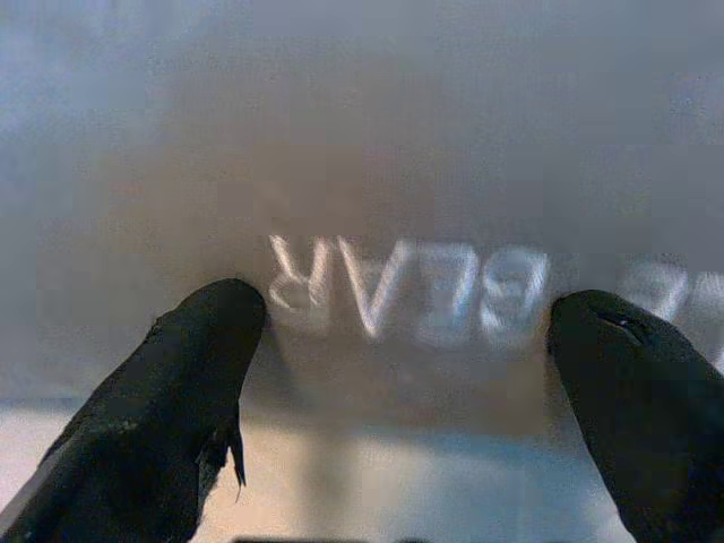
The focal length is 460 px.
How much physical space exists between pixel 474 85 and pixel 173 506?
7.9 centimetres

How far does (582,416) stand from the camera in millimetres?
82

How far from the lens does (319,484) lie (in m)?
0.130

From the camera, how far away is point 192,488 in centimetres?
6.6

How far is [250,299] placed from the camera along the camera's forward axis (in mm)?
95

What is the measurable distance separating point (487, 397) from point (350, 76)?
73mm

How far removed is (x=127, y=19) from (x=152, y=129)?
0.020 meters

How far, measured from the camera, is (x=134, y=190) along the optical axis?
9.1cm

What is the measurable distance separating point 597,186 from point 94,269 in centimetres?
10.3

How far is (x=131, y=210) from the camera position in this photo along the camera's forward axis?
0.093 m

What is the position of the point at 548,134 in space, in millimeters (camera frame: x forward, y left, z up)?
(80, -32, 25)

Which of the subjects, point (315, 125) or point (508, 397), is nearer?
point (315, 125)

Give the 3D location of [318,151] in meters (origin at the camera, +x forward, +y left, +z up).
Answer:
(0.085, 0.008, 0.023)

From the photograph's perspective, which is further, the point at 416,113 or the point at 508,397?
the point at 508,397

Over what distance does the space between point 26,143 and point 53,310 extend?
0.038 meters

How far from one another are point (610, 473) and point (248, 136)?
0.277 feet

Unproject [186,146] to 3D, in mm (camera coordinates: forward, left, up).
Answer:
(87, 33, 24)

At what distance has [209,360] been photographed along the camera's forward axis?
0.071 meters

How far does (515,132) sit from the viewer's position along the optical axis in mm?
81

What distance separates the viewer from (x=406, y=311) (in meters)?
0.098
